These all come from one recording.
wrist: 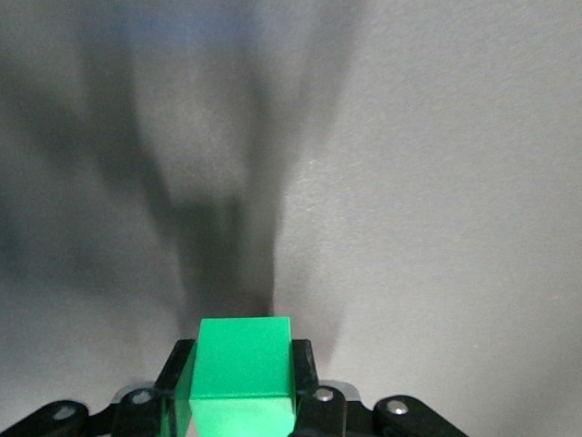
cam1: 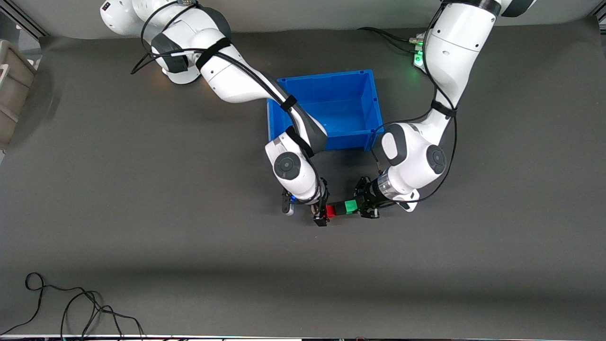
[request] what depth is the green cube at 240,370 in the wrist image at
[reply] 0.140 meters
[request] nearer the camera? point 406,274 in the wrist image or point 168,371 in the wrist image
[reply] point 168,371 in the wrist image
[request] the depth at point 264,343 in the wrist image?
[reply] 0.149 meters
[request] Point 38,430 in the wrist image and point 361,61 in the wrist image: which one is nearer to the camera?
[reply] point 38,430 in the wrist image
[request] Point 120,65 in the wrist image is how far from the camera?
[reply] 0.132 meters
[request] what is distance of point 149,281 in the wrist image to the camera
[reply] 0.186 meters
